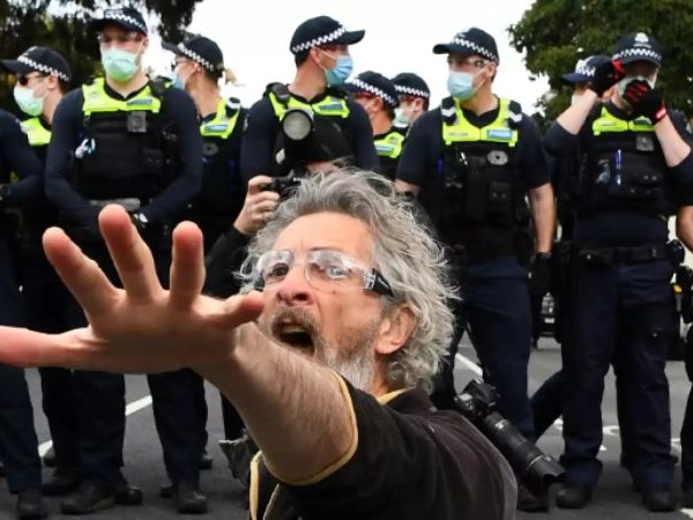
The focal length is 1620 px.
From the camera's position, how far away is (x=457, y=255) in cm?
763

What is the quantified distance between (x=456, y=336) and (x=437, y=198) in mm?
732

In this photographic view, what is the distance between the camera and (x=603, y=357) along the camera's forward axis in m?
8.07

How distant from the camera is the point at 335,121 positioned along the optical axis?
7.44 m

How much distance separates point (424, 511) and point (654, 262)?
19.2ft

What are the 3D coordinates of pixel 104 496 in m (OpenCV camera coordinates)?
(-1.11, 1.09, 7.44)

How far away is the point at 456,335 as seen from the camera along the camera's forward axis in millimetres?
7398

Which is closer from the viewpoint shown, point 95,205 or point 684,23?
point 95,205

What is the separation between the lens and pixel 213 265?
6126mm

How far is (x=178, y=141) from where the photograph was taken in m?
7.53

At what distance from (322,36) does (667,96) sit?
36.9 metres

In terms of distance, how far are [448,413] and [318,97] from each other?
4.87m

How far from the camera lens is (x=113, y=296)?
179cm

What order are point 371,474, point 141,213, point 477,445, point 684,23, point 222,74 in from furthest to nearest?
point 684,23
point 222,74
point 141,213
point 477,445
point 371,474

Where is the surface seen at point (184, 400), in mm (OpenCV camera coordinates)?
(-770, 666, 7676)

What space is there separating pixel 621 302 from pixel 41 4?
22.2 metres

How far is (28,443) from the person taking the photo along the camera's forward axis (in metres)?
7.41

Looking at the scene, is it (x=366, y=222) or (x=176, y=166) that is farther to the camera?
(x=176, y=166)

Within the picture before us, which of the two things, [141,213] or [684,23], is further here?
[684,23]

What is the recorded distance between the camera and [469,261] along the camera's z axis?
25.4 feet

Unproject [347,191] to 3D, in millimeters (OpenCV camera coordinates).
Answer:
(1, -131, 3106)

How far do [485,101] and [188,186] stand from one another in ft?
4.96

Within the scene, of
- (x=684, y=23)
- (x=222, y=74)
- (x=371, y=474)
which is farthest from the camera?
(x=684, y=23)
